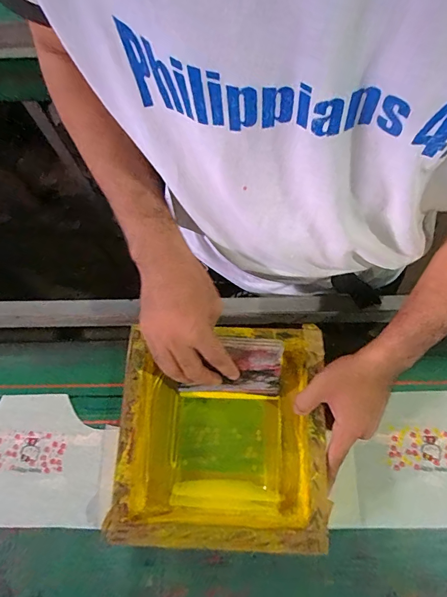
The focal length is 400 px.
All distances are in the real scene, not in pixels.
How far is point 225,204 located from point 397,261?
7.69 inches

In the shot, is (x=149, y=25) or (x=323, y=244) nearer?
(x=149, y=25)

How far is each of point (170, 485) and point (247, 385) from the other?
157 millimetres

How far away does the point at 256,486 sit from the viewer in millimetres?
483

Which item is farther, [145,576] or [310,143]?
[145,576]

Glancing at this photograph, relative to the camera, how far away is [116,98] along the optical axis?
0.306 metres

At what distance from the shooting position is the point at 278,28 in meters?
0.198

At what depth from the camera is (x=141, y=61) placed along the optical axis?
256mm

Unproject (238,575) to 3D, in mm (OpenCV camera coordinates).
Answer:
(17, 324, 464)

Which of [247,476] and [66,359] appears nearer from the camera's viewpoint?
[247,476]

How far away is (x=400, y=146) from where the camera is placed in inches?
9.72

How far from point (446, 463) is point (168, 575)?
35.8cm

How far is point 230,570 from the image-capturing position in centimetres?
46.6

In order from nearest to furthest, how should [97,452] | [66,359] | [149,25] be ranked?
[149,25]
[97,452]
[66,359]

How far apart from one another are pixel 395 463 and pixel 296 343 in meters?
0.188

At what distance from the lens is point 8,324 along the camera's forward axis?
0.592m

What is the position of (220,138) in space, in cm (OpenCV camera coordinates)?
(-0.2, -11.1, 27.6)

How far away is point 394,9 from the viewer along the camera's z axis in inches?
7.06

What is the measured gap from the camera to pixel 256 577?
0.463 meters

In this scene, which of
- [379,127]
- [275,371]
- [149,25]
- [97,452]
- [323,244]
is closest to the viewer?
[149,25]

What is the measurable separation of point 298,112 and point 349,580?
19.45 inches

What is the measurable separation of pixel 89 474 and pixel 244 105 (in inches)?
18.11

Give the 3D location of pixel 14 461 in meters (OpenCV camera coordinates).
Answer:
(-0.267, 0.208, 0.507)
